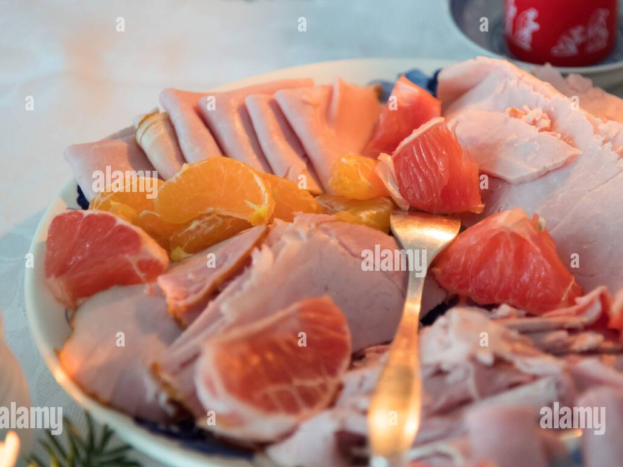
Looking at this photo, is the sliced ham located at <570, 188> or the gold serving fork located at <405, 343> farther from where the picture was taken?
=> the sliced ham
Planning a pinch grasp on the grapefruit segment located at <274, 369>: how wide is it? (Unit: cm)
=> roughly 4.6 cm
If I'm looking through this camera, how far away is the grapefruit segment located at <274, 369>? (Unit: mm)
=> roughly 456 mm
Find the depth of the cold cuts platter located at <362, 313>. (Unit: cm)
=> roughly 52.5 cm
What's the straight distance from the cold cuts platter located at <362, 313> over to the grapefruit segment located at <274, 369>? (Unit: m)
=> roughly 0.081 m
